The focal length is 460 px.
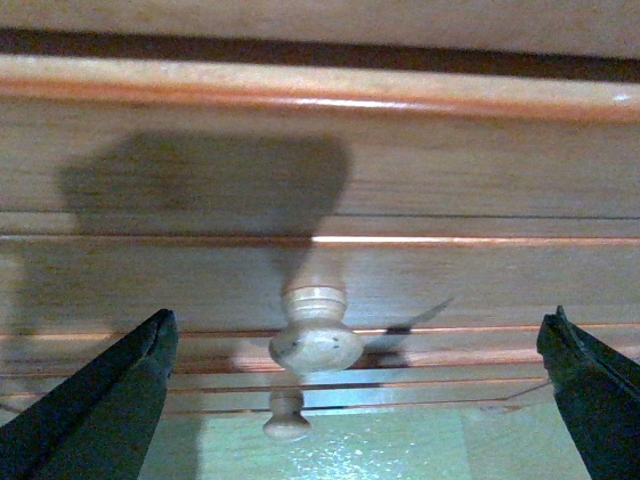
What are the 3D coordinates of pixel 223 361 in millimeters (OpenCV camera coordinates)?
(-37, 47, 174)

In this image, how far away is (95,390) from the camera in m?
0.07

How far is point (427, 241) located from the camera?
9.0 cm

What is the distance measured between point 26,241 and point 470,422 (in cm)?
44.4

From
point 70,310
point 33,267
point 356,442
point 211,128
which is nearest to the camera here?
point 211,128

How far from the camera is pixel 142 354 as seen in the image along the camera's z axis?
82 millimetres

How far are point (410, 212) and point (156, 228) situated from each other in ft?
0.15

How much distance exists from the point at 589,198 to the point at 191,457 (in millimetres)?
397

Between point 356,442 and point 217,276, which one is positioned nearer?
point 217,276

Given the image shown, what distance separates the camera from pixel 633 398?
76mm

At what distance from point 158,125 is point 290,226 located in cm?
3.1

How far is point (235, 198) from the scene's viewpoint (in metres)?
0.07

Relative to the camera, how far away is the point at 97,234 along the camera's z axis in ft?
0.27

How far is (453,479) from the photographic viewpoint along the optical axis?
412 mm

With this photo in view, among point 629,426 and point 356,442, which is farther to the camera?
point 356,442

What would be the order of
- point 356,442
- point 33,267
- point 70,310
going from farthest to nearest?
point 356,442 → point 70,310 → point 33,267

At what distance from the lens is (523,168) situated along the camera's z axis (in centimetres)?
6.7

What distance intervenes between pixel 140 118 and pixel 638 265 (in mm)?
114

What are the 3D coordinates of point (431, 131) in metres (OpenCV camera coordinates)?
(0.015, -0.014, 0.060)

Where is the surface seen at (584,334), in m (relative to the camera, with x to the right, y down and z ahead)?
(0.053, 0.019, 0.091)

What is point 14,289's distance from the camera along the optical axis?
98 mm

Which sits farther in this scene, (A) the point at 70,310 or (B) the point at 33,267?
(A) the point at 70,310

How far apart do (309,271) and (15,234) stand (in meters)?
0.06
